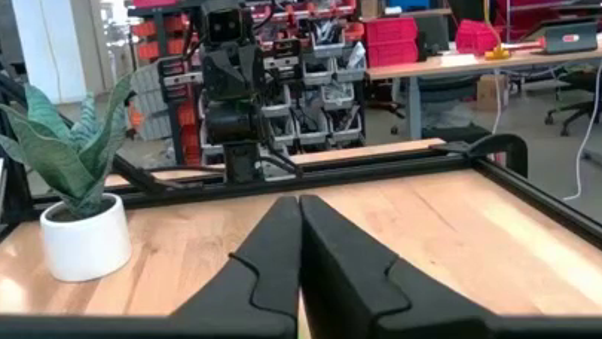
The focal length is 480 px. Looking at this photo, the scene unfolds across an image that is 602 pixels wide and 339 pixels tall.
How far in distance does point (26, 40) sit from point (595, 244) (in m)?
5.233

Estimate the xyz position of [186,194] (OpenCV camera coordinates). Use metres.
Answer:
(-0.182, 0.038, 0.748)

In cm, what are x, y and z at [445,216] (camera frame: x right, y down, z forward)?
(17.8, 5.7, 63.1)

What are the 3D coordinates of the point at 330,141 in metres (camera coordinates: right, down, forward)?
(0.138, -0.139, 2.395)

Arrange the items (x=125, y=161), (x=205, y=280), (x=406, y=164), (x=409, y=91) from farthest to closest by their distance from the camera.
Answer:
(x=409, y=91), (x=406, y=164), (x=125, y=161), (x=205, y=280)

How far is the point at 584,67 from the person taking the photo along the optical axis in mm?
3454

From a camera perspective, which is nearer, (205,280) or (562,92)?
(205,280)

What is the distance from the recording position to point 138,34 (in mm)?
2615

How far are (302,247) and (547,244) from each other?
1.764 ft

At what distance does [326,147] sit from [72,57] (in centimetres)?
347.4

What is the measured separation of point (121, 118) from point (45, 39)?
15.924 feet

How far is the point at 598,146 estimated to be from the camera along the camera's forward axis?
310.1 centimetres

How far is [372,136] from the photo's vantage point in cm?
326.7

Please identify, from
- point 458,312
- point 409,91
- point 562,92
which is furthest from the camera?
point 562,92

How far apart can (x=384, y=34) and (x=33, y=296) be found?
2.143 meters

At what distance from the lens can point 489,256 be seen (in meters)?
0.536

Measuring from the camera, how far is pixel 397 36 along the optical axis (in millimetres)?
2403

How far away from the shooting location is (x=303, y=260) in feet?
0.286

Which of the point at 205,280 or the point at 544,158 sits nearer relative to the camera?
the point at 205,280

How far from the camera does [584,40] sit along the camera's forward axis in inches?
93.53

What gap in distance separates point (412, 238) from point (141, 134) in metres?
2.668

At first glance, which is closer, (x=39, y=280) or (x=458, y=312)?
(x=458, y=312)

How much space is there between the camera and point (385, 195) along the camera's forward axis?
714 mm
